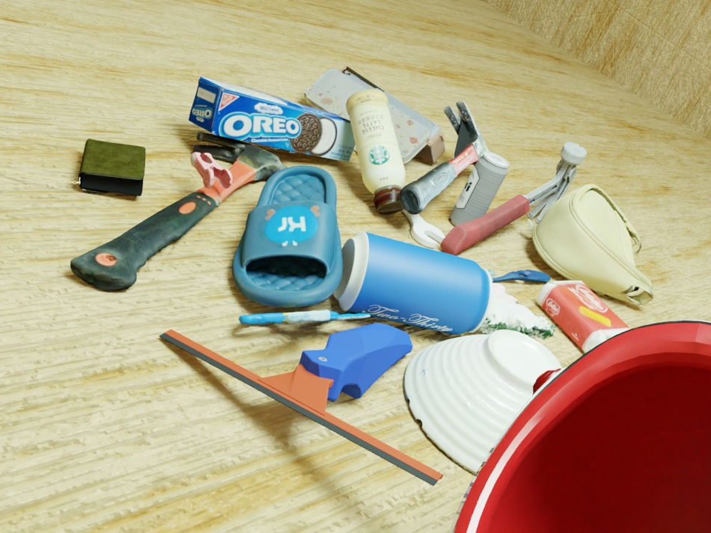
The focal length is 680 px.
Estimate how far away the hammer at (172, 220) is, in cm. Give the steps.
Edge pixels: (80, 278), (251, 145)
True size parallel to the image plane: about 21.9 cm
Apparent size = sqrt((251 - 80)^2 + (278 - 145)^2) = 217 px
Depth = focal length * true size / apparent size = 680 * 21.9 / 217 = 68.6 cm
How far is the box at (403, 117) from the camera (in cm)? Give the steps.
Edge pixels: (318, 78), (441, 155)
True size parallel to the image plane: about 23.0 cm
Apparent size = sqrt((441 - 318)^2 + (155 - 78)^2) = 145 px
Depth = focal length * true size / apparent size = 680 * 23.0 / 145 = 107.9 cm
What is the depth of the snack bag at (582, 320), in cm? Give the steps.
Edge pixels: (549, 282), (605, 340)
True size parallel to the image plane: about 9.9 cm
Apparent size = sqrt((605 - 549)^2 + (340 - 282)^2) = 81 px
Depth = focal length * true size / apparent size = 680 * 9.9 / 81 = 83.1 cm
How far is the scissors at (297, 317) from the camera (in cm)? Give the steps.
Edge pixels: (239, 320), (369, 313)
True size parallel to the image plane: about 11.3 cm
Apparent size = sqrt((369 - 239)^2 + (320 - 313)^2) = 130 px
Depth = focal length * true size / apparent size = 680 * 11.3 / 130 = 59.1 cm
